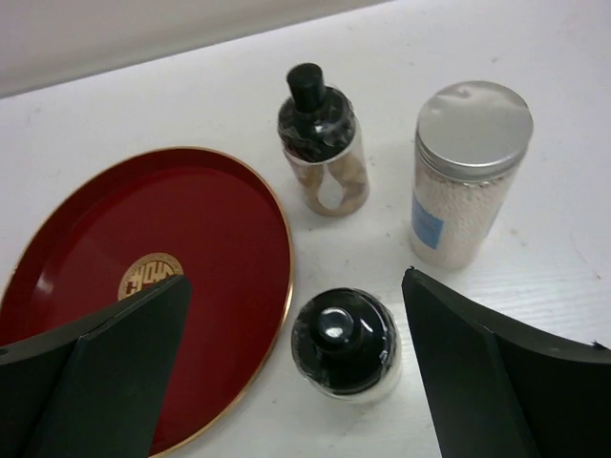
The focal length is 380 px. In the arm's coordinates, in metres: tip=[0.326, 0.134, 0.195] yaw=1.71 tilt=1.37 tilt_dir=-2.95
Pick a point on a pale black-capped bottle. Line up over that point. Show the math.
Pale black-capped bottle: at (345, 339)
Going straight down, the gripper lands at: (318, 311)
Error right in the picture ≈ 0.013 m
Error up in the picture ≈ -0.016 m
Picture right, in the arm's axes = (cos(yaw), sin(yaw)) = (cos(1.71), sin(1.71)) = (-0.139, 0.990)
Picture up, in the arm's axes = (-sin(yaw), cos(yaw)) = (-0.990, -0.139)
Move = error right · picture right + error up · picture up = 0.013 · (-0.139, 0.990) + (-0.016) · (-0.990, -0.139) = (0.014, 0.015) m
Target = tip + move = (0.326, 0.134) + (0.014, 0.015) = (0.340, 0.149) m
Distance to move = √(0.014² + 0.015²) = 0.021 m
Lined up to begin with (within 0.02 m)? 0.021 ≥ 0.02, so no
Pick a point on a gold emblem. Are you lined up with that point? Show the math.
Gold emblem: at (154, 267)
Going straight down, the gripper lands at: (318, 311)
Error right in the picture ≈ -0.192 m
Error up in the picture ≈ 0.094 m
Picture right, in the arm's axes = (cos(yaw), sin(yaw)) = (cos(1.71), sin(1.71)) = (-0.139, 0.990)
Picture up, in the arm's axes = (-sin(yaw), cos(yaw)) = (-0.990, -0.139)
Move = error right · picture right + error up · picture up = -0.192 · (-0.139, 0.990) + 0.094 · (-0.990, -0.139) = (-0.066, -0.203) m
Target = tip + move = (0.326, 0.134) + (-0.066, -0.203) = (0.260, -0.069) m
Distance to move = √((-0.066)² + (-0.203)²) = 0.213 m
Lined up (within 0.02 m)? 0.213 ≥ 0.02, so no
